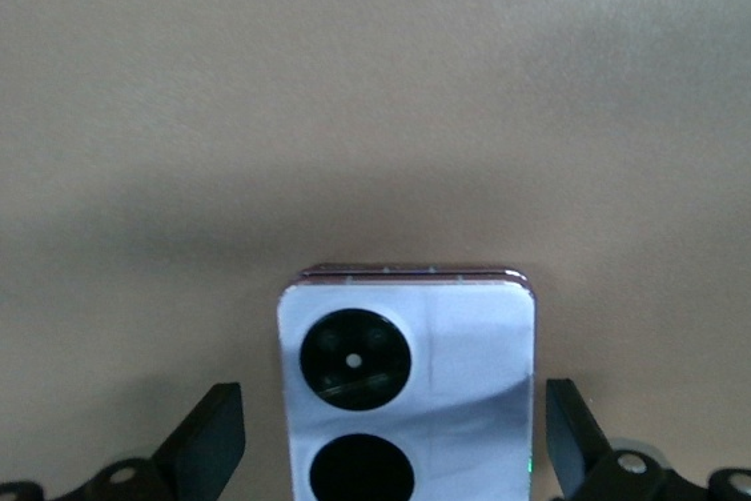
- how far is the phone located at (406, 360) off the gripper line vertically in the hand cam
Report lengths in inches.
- About 0.8 inches up.
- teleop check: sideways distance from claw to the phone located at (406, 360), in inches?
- That's 0.2 inches to the right.
